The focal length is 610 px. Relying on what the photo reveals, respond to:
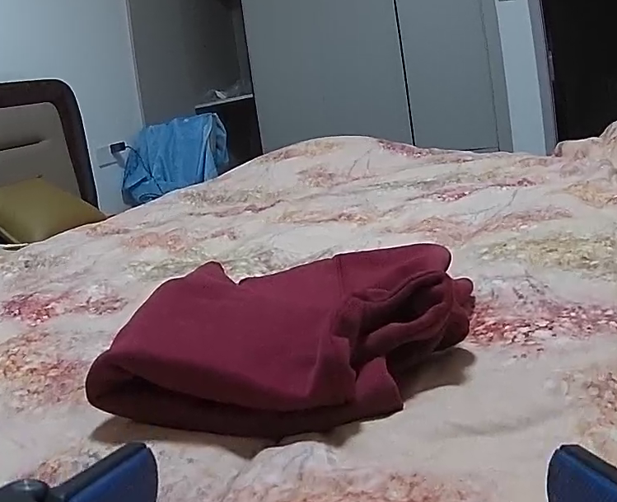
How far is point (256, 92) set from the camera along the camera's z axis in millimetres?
3253

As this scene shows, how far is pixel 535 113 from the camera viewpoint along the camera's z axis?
2.773 metres

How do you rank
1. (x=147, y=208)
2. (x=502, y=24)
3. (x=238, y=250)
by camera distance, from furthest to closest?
1. (x=502, y=24)
2. (x=147, y=208)
3. (x=238, y=250)

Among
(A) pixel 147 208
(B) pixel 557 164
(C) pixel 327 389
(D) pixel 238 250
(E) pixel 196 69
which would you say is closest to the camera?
(C) pixel 327 389

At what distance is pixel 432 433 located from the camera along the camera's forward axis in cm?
32.4

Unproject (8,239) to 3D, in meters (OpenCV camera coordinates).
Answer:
(-0.935, -0.051, 1.747)

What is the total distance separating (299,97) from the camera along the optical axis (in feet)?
10.373

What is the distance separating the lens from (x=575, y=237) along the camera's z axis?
66.9cm

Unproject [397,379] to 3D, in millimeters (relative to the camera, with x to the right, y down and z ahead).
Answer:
(59, 85, 397)

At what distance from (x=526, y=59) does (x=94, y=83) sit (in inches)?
81.59

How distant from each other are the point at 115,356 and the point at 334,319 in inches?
5.61

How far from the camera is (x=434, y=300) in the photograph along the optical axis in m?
0.392

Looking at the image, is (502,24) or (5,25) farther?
(502,24)

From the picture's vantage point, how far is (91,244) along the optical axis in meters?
1.164

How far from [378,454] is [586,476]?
22.2cm

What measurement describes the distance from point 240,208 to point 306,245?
559 millimetres

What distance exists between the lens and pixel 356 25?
2.956m

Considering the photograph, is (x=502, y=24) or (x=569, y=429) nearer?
(x=569, y=429)

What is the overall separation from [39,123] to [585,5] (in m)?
3.620

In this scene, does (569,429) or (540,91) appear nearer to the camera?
(569,429)

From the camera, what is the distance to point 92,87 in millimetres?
2744

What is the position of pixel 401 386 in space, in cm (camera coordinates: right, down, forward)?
(6.0, 8.7, 38.6)

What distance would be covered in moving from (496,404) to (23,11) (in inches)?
105.27
